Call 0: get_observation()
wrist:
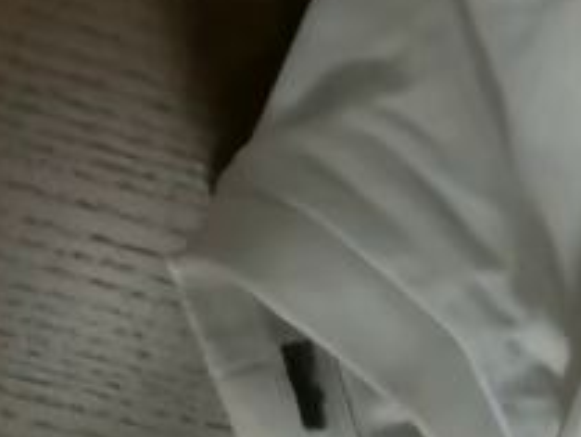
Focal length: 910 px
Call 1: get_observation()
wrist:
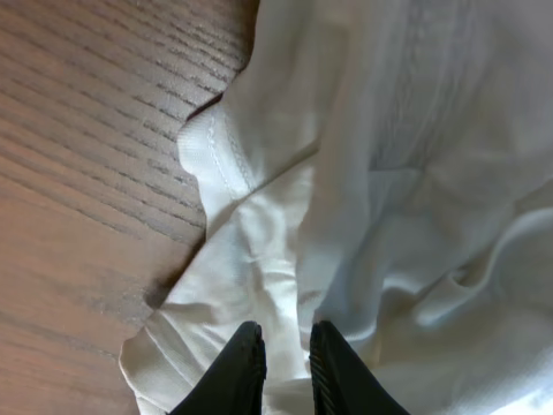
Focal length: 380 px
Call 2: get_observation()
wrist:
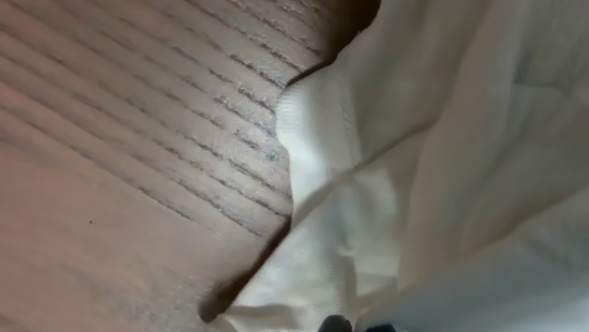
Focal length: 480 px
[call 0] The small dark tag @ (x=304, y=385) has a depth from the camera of 0.168 metres.
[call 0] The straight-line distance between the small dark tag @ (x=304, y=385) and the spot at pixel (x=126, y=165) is 0.051 metres.
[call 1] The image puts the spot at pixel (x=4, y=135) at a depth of 0.115 metres.
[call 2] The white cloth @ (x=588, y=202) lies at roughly 0.117 metres from the camera.
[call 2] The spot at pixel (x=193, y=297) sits 0.156 metres from the camera.
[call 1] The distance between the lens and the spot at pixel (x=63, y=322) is 0.162 metres.
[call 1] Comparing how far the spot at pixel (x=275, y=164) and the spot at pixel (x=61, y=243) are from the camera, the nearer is the spot at pixel (x=275, y=164).
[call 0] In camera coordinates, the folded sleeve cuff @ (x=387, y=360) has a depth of 0.161 metres.
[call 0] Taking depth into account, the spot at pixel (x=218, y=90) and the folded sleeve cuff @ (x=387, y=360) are 0.056 metres apart.
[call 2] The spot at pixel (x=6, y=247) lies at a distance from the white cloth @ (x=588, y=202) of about 0.173 metres.
